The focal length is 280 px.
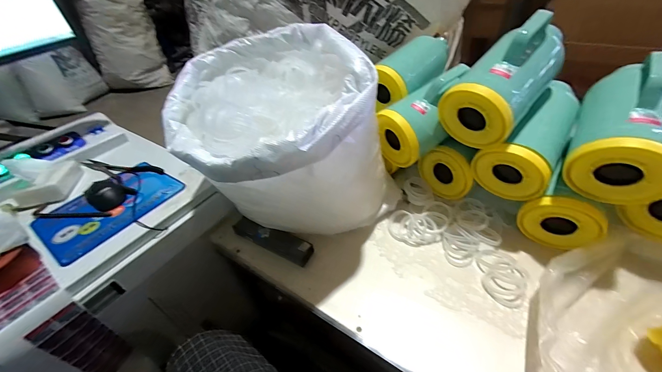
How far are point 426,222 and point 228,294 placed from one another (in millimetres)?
577

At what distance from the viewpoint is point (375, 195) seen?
24.27 inches

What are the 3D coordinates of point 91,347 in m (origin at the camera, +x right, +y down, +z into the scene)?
(-0.433, 0.292, 0.506)

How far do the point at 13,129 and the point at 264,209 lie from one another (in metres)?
1.672

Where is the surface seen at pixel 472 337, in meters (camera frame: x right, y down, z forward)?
(0.240, 0.256, 0.474)

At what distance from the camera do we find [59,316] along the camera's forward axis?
1.492 ft

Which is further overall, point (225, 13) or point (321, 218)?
point (225, 13)

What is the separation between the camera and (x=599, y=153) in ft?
1.441

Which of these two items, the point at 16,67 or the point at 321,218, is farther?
the point at 16,67

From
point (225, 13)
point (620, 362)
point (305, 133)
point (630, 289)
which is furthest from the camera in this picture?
point (225, 13)

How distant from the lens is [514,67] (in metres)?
0.475

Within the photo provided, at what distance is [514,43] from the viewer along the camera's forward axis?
1.556 ft

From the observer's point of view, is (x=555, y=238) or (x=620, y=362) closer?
(x=620, y=362)

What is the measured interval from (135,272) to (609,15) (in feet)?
9.263

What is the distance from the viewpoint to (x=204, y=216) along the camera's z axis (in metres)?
0.626

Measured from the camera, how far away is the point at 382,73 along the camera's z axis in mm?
643

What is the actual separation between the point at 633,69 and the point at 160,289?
101.7 cm

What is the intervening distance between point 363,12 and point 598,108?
0.551m

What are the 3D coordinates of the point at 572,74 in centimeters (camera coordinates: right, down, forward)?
(110.9, -51.2, 128.6)

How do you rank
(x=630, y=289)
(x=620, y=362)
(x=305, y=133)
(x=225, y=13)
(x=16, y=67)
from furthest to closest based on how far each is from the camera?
(x=16, y=67) → (x=225, y=13) → (x=630, y=289) → (x=620, y=362) → (x=305, y=133)

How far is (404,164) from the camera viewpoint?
2.033 ft

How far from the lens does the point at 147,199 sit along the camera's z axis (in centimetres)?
61.2
